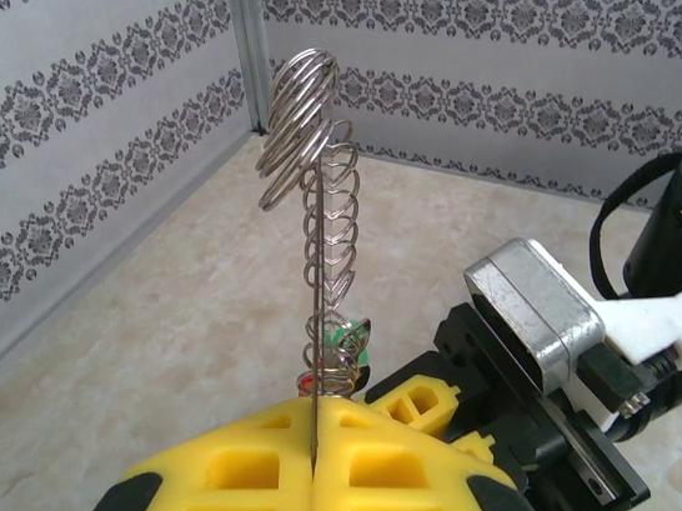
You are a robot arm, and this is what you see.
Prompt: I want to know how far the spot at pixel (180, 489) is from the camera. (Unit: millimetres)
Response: 61 millimetres.

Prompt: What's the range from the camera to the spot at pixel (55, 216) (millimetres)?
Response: 569 millimetres.

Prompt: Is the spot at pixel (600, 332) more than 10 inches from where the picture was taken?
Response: Nope.

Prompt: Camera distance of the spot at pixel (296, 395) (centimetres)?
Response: 48.0 centimetres.

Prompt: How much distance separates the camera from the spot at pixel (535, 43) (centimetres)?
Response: 64.5 centimetres.

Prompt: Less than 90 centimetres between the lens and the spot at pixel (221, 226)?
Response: Yep.

